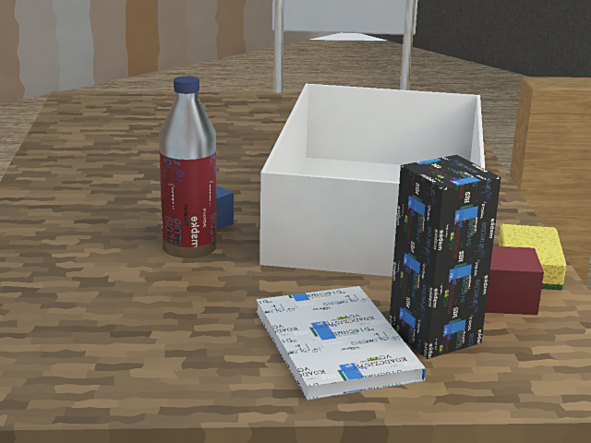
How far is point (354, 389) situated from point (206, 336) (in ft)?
0.590

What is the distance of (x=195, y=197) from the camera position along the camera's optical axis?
119.8 centimetres

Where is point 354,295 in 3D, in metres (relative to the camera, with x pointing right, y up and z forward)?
(0.065, -0.083, 1.119)

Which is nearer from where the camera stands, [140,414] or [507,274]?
[140,414]

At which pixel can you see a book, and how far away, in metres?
(338, 342), 1.025 metres

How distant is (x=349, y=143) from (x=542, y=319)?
51.9 cm

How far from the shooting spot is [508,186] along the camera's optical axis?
4.835 feet

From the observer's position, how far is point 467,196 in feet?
3.185

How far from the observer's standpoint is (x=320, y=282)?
117.9cm

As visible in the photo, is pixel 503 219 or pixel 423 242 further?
pixel 503 219

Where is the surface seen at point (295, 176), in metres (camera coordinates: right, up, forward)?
(0.001, 0.052, 1.165)

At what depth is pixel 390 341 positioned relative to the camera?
1029mm

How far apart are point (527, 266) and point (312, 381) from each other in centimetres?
30.4

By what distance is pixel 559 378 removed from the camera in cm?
100.2

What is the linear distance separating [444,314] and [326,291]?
0.162m

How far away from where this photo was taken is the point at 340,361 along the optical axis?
0.992 m

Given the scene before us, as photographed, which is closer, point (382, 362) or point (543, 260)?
point (382, 362)

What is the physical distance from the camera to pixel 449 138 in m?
1.510
